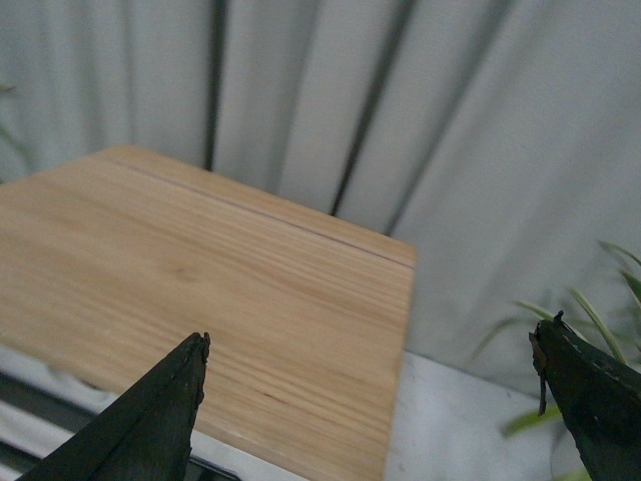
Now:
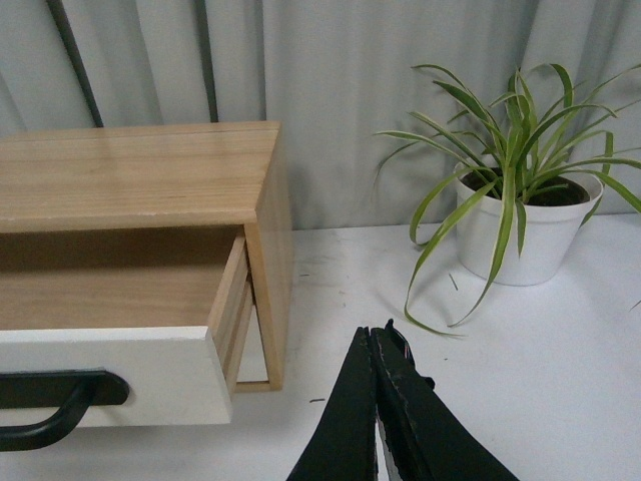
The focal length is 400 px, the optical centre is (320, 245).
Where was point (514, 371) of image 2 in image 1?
out of view
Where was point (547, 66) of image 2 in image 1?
out of view
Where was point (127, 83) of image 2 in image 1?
[258, 132]
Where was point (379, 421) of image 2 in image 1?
on the gripper
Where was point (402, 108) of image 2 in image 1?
[560, 278]
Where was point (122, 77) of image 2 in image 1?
[256, 124]
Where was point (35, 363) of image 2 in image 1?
out of view
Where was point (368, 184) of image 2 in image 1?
[475, 333]
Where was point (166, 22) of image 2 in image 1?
[332, 91]
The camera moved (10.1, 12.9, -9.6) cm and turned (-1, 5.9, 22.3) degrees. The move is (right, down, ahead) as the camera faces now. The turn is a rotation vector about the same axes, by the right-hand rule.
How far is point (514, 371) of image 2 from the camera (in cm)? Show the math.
Same point in image 1: out of view, so can't triangulate
Depth: about 42.6 cm
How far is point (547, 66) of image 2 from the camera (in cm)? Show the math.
Same point in image 1: out of view, so can't triangulate
Depth: about 52.3 cm
